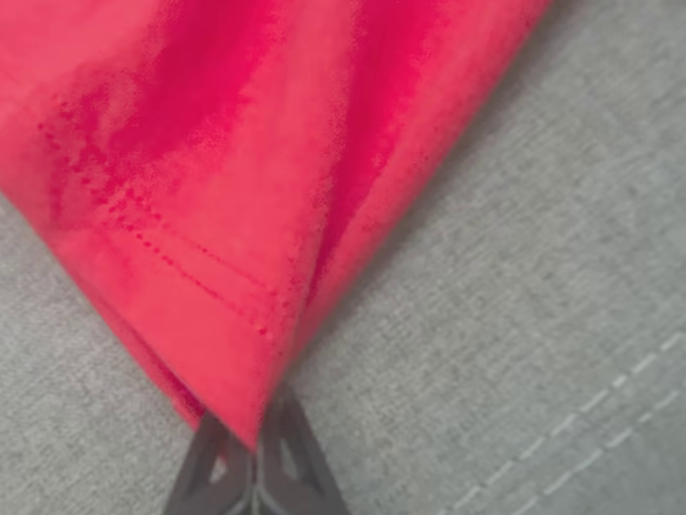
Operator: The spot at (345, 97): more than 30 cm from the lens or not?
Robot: no
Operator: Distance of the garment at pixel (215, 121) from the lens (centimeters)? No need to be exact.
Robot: 12 cm
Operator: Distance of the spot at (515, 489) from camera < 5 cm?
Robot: no
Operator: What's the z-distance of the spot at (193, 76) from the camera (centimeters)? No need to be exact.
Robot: 12 cm
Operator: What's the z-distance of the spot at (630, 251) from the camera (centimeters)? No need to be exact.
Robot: 11 cm
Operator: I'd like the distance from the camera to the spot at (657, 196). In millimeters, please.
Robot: 109 mm
